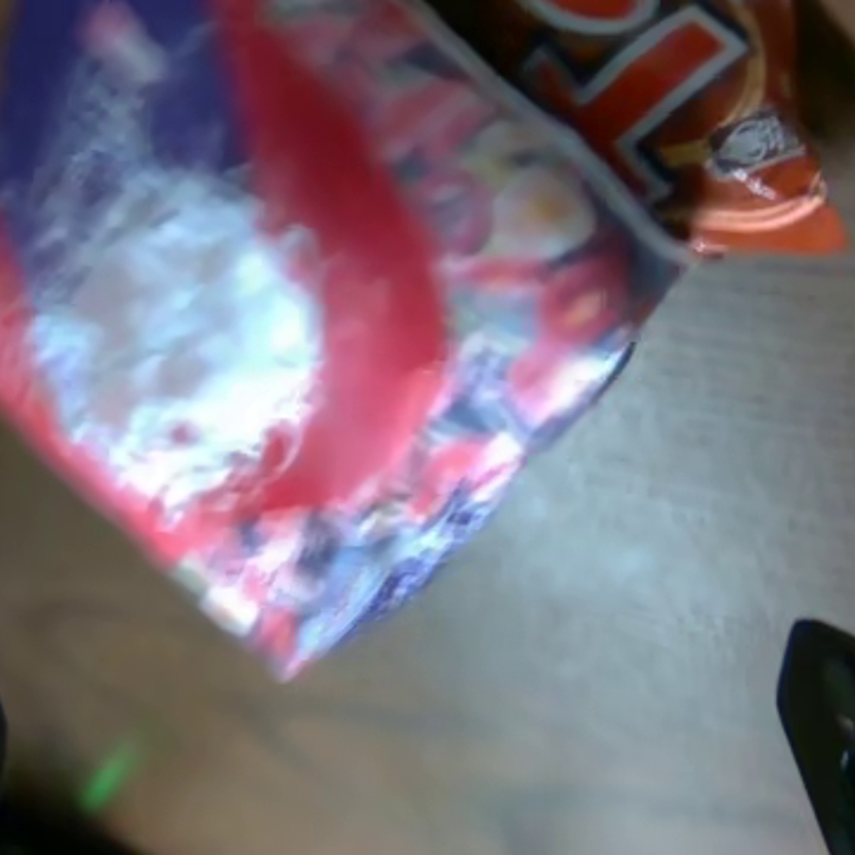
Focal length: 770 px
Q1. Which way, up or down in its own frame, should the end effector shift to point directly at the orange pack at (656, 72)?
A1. up

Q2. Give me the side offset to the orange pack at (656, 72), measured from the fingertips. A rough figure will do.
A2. right by 4 centimeters

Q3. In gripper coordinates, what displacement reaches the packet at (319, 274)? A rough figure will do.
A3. left by 1 centimeter, up by 4 centimeters, forward by 4 centimeters

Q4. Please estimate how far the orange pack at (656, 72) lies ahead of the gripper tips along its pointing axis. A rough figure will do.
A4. 6 centimeters

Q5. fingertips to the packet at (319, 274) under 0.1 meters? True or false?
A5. true

